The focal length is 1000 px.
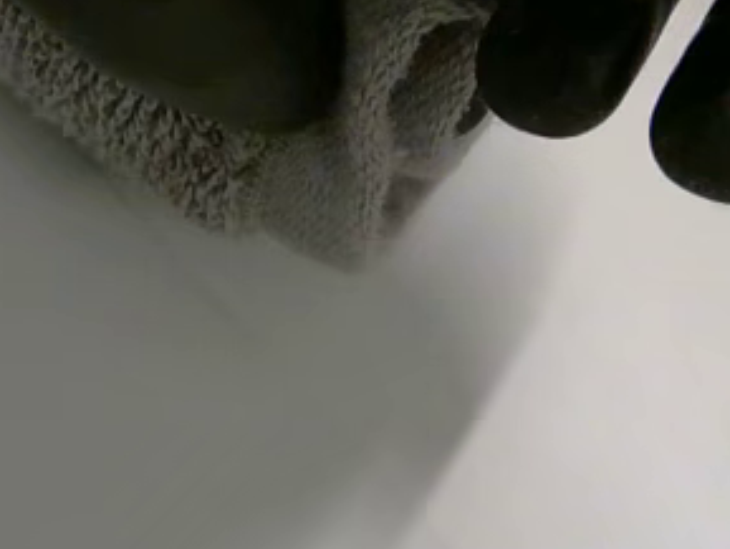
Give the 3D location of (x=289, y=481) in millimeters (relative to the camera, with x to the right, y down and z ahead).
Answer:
(-10, 29, 142)

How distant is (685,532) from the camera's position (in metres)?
0.195

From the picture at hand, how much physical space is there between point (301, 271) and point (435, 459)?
3.7cm

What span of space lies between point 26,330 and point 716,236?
0.210 m

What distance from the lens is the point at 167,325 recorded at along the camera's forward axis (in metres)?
0.143

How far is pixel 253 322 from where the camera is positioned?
15.3 cm

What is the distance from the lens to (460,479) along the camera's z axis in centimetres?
16.3

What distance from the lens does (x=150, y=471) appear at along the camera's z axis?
0.130 m

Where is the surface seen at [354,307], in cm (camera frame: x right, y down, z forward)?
(-0.2, 0.5, 16.9)

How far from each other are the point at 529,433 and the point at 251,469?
2.39 inches

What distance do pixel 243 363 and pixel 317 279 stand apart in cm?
2.4

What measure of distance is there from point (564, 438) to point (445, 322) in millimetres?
31

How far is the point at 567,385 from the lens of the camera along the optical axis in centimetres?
19.6

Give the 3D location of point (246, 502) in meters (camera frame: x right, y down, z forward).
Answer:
(-0.016, 0.030, 0.136)

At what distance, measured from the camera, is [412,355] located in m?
0.172

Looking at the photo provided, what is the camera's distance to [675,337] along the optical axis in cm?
23.3

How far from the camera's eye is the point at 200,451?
13.6 centimetres

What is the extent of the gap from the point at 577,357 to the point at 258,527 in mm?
90
